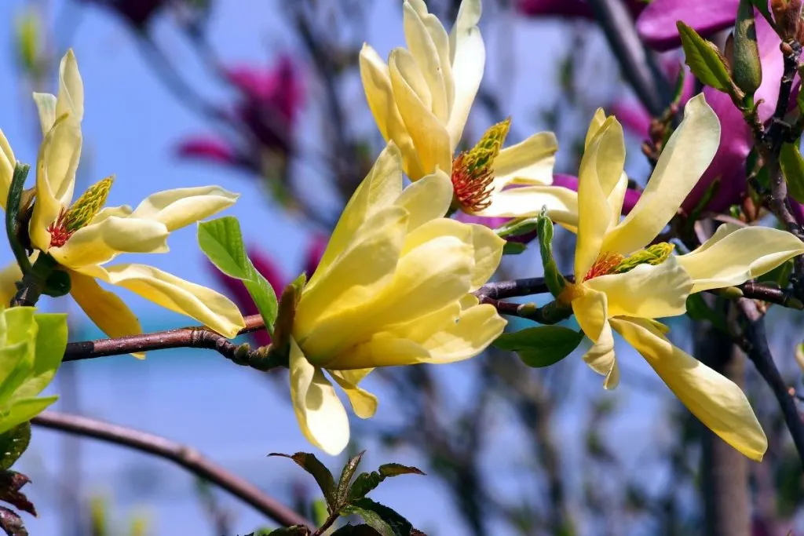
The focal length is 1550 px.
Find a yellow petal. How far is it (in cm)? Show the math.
Location: (670, 178)
Opposite edges: (623, 254), (712, 111)
Span in the image = sqrt((712 - 623)^2 + (254 - 111)^2) = 168 px
Real span ≈ 6.7 cm
Distance from the camera = focal length * real span / span in the image = 1550 * 6.7 / 168 = 61.8 cm
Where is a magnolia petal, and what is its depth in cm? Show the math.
Location: (597, 193)
Opposite edges: (579, 279), (612, 118)
Span in the image = sqrt((612 - 579)^2 + (279 - 118)^2) = 164 px
Real span ≈ 6.4 cm
Distance from the camera = focal length * real span / span in the image = 1550 * 6.4 / 164 = 60.5 cm
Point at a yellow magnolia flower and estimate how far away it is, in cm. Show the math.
Location: (389, 297)
Opposite edges: (305, 435), (449, 181)
Span in the image = sqrt((449 - 305)^2 + (435 - 181)^2) = 292 px
Real span ≈ 10.3 cm
Distance from the camera = focal length * real span / span in the image = 1550 * 10.3 / 292 = 54.7 cm
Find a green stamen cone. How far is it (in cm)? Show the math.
Location: (645, 257)
Opposite edges: (612, 271), (674, 246)
Span in the image = sqrt((674 - 612)^2 + (271 - 246)^2) = 67 px
Real span ≈ 2.7 cm
Distance from the camera = focal length * real span / span in the image = 1550 * 2.7 / 67 = 62.5 cm
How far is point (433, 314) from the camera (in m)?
0.544
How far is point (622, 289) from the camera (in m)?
0.578
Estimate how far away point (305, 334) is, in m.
0.560
